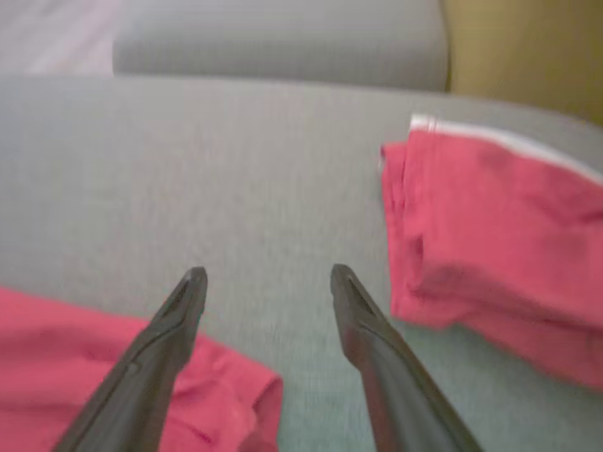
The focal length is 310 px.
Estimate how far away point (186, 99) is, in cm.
30.9
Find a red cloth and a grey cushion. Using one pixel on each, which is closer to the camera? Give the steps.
Red cloth: at (522, 261), depth ≈ 14.8 cm
Grey cushion: at (343, 41), depth ≈ 43.9 cm
Comparison: 14.8 < 43.9
Closer to the camera: red cloth
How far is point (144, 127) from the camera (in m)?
0.28
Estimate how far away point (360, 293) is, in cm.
9.1
